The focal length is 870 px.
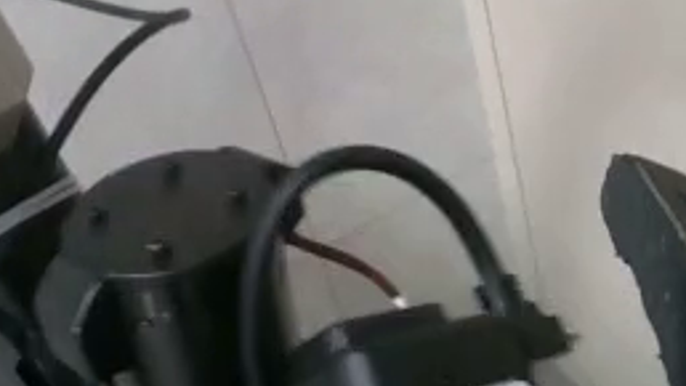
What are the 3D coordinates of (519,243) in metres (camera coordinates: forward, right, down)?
(0.937, 0.181, 0.052)

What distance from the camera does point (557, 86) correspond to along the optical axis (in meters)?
0.72

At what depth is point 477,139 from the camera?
2.845 feet

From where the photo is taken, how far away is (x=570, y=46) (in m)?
0.68

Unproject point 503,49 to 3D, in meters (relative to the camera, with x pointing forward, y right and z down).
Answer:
(0.763, 0.134, -0.123)

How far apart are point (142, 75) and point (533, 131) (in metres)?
0.34

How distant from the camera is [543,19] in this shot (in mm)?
691

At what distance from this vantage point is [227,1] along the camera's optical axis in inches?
27.74

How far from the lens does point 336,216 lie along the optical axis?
848mm

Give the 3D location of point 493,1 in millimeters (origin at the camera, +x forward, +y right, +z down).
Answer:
(740, 122, -159)

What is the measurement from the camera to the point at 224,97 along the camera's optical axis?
0.74 m

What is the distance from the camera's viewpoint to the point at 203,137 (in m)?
0.75

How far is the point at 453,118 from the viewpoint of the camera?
0.85m
